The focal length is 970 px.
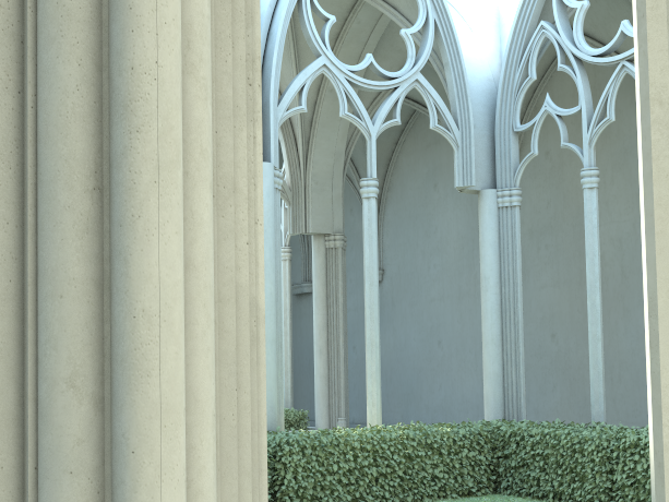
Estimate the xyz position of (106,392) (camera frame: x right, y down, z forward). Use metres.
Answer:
(-0.39, 0.24, 1.63)

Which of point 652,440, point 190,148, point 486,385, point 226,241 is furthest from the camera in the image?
point 486,385

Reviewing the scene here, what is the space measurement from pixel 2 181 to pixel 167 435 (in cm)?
54

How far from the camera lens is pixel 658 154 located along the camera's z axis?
273 centimetres

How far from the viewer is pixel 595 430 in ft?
34.9

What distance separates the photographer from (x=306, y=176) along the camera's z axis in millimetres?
17301

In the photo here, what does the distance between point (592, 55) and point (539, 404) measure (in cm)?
834

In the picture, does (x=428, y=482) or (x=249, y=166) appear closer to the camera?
(x=249, y=166)

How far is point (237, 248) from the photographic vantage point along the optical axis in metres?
1.94

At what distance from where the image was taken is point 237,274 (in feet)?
6.35

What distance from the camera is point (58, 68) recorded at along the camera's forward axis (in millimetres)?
1678

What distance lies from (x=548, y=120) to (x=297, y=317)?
10469 mm

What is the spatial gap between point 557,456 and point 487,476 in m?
0.97

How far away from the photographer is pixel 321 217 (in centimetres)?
1725

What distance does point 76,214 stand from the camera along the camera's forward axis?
1647 mm

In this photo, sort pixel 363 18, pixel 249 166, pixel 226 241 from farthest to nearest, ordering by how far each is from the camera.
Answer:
1. pixel 363 18
2. pixel 249 166
3. pixel 226 241

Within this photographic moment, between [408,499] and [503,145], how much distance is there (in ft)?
17.1

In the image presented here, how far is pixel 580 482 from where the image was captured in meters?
10.8

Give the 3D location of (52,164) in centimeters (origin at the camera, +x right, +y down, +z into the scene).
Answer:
(-48, -15, 166)

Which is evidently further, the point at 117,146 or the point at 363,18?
the point at 363,18

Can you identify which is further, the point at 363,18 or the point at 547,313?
the point at 547,313

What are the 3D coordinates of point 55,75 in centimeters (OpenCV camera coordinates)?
(-48, -30, 168)

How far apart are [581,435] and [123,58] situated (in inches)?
385
